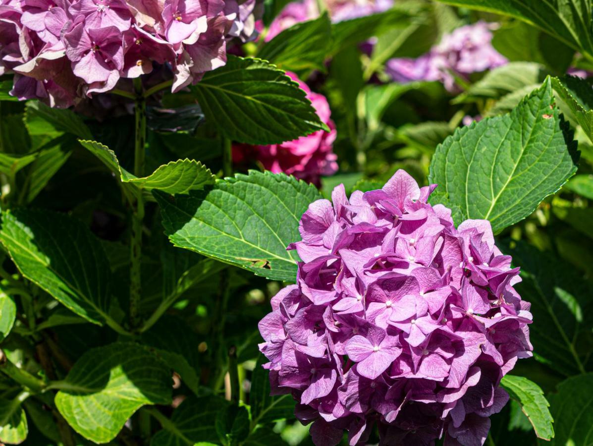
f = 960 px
(1) I'd like to know the distance between the surface at (x=31, y=55) and the green plant stem at (x=137, y=209). Use centimeters. Use a full sentence.
Solution: The Euclidean distance from the surface at (x=31, y=55) to the green plant stem at (x=137, y=209) measures 12.5 centimetres.
(2) Now find how far the green leaf at (x=242, y=222) is from the surface at (x=548, y=7). Use centimeters. Use a full sentence.
Solution: Between the surface at (x=548, y=7) and the green leaf at (x=242, y=222), the distance is 25.4 centimetres.
(3) Less than 77 centimetres from the camera: is that where the green leaf at (x=242, y=222) is? True or false?
Solution: True
(4) Give me the depth of the surface at (x=548, y=7). Use centimeters. Use a full sentence.
Solution: The scene depth at the surface at (x=548, y=7) is 64.8 centimetres.
(5) Find which of the surface at (x=581, y=358) and the surface at (x=31, y=55) lies farther from the camera. Use a full sentence.
Solution: As for the surface at (x=581, y=358) and the surface at (x=31, y=55), the farther away is the surface at (x=581, y=358).
